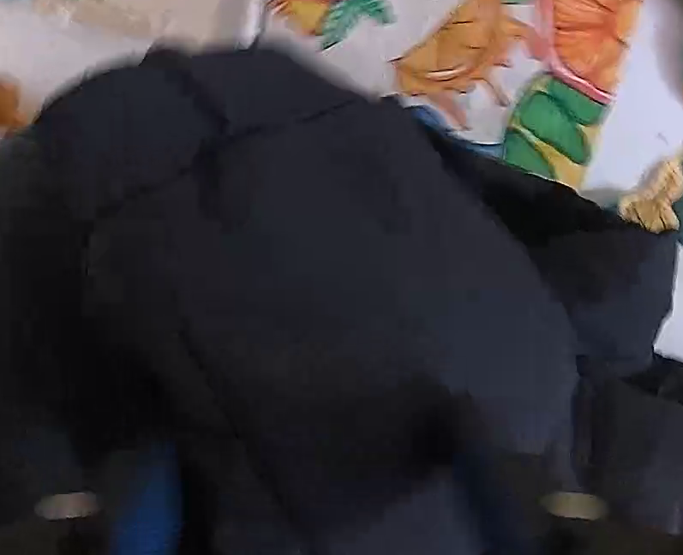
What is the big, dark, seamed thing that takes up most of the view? It is a piece of dark fabric, probably a garment.
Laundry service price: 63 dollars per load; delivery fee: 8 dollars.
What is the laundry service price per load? 63 dollars
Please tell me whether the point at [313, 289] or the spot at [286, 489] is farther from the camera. The point at [313, 289]
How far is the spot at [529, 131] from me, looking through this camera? About 32.7 cm
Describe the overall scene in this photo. A large piece of dark fabric with visible seams fills most of the view. Behind it is a pale surface printed with colourful shapes in orange, green and yellow. Blurry blue and dark parts, with two pale oval spots, show along the bottom edge.
